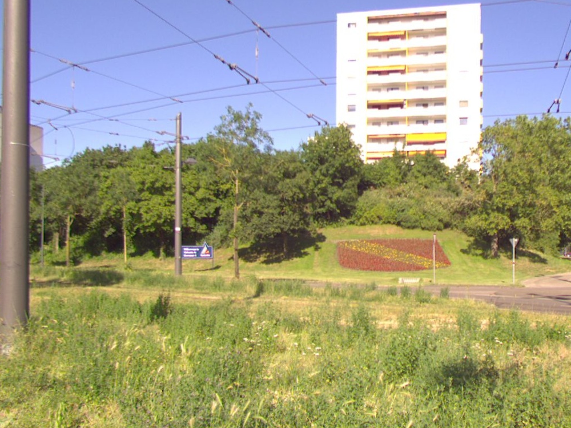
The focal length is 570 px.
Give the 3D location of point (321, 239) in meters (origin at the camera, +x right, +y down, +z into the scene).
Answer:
(3.31, 2.25, 52.06)

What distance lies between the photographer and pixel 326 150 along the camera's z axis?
173ft

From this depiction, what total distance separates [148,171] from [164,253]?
7858 millimetres

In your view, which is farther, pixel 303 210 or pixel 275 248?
pixel 303 210

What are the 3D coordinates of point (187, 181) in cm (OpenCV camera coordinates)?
(-912, -291, 5658)

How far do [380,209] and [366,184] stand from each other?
15.7 feet

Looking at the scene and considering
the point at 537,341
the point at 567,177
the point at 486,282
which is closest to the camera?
the point at 537,341

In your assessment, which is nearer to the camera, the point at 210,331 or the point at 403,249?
the point at 210,331

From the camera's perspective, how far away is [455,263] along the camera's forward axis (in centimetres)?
4440

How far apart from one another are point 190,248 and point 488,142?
25.8m

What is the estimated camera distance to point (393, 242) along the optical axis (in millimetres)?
49494

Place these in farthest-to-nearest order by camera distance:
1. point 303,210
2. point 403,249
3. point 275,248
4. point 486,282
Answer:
point 303,210, point 275,248, point 403,249, point 486,282

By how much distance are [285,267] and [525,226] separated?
19.4 metres

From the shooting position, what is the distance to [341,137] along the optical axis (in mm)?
53251

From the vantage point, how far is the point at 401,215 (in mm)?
52327

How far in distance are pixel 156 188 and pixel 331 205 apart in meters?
15.9

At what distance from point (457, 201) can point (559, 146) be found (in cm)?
2589

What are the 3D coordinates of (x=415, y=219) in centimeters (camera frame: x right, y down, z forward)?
(1205, 47, 5181)

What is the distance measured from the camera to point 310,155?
52744 millimetres

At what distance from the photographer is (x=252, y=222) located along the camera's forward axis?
43814mm

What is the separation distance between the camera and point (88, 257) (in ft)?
227

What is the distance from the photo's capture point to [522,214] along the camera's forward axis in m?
44.8

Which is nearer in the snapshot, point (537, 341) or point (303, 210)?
point (537, 341)
